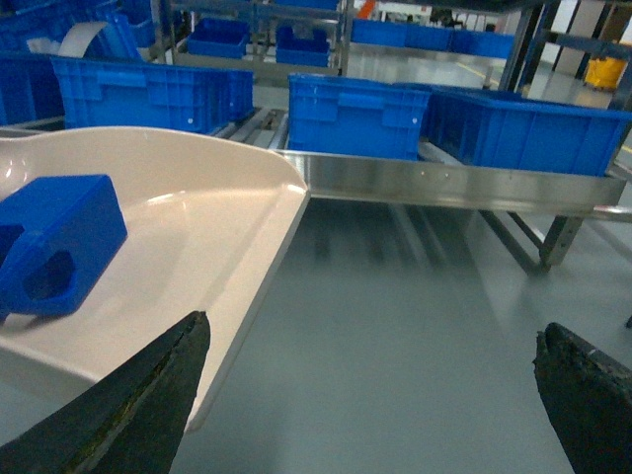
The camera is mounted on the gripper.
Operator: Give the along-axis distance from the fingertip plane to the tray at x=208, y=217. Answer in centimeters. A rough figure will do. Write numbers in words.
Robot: twenty centimetres
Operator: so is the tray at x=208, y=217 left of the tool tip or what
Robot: yes
